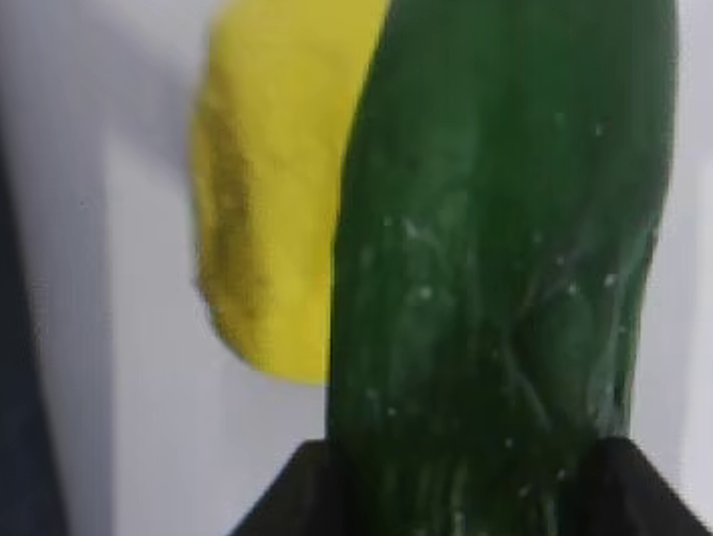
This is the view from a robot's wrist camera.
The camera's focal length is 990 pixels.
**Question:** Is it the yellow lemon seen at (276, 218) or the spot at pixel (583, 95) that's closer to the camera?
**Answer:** the spot at pixel (583, 95)

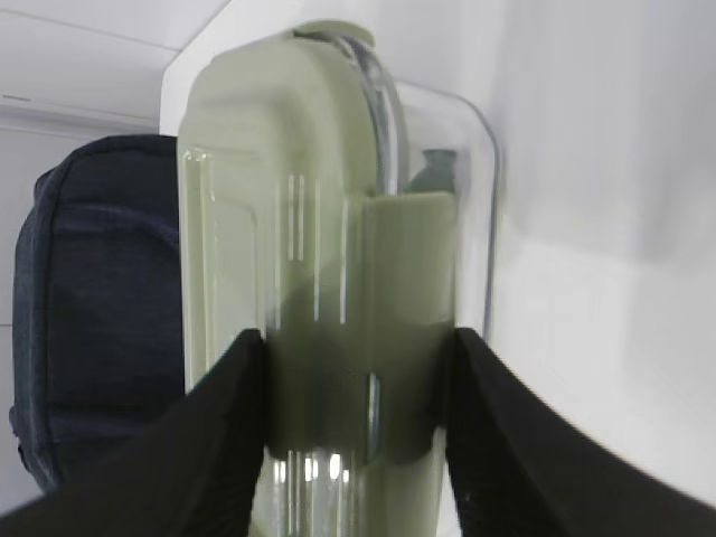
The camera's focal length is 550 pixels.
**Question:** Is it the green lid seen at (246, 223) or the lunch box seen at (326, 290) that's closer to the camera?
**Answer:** the lunch box

